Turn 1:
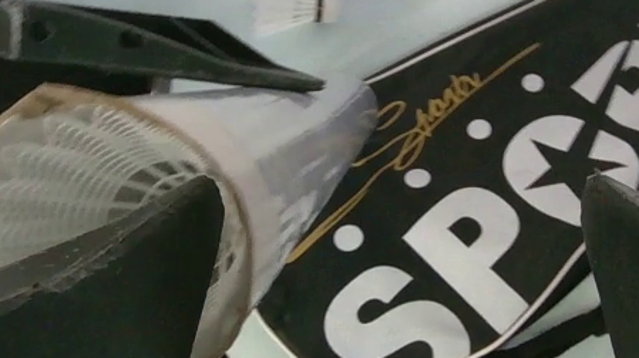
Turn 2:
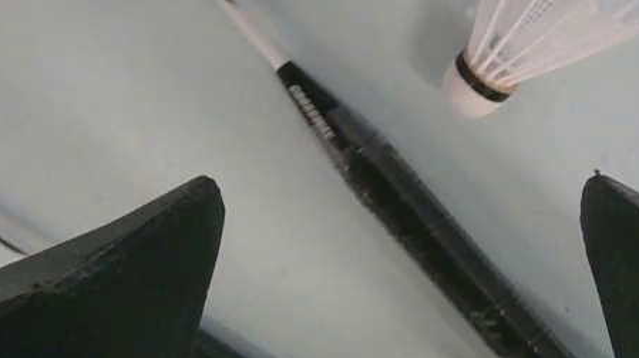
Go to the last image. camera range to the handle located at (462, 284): 26 cm
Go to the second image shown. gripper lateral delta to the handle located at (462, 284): right 3 cm
